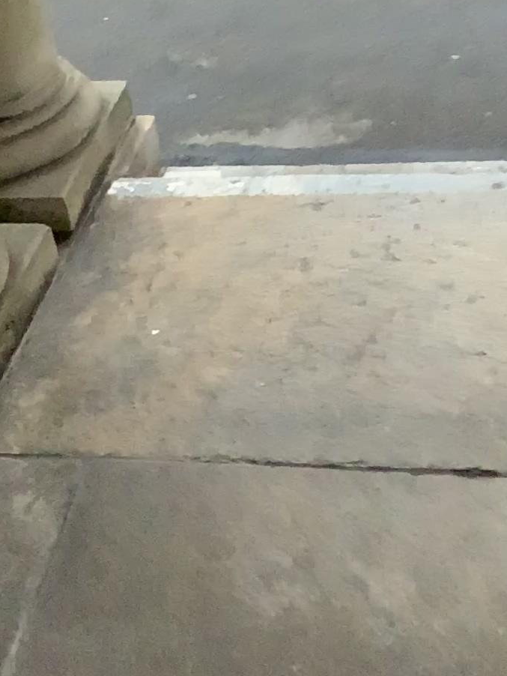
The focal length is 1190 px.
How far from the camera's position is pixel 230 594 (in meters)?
1.72

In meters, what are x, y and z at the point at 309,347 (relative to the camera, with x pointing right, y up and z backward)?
(0.10, -0.02, -2.15)

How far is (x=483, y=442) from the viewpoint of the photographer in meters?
1.91

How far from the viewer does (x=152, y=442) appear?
199 centimetres

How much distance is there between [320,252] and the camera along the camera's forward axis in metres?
2.41

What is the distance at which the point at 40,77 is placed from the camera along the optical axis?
99.5 inches

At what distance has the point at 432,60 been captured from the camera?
3569 millimetres

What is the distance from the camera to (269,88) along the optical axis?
350 cm

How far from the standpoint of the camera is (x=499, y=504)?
70.9 inches

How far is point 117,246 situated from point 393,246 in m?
0.58

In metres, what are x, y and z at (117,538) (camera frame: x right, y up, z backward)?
(-0.21, -0.30, -1.83)

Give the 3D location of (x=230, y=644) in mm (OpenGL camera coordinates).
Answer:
(-32, -414, -1642)

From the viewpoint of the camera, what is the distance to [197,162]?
10.4 ft
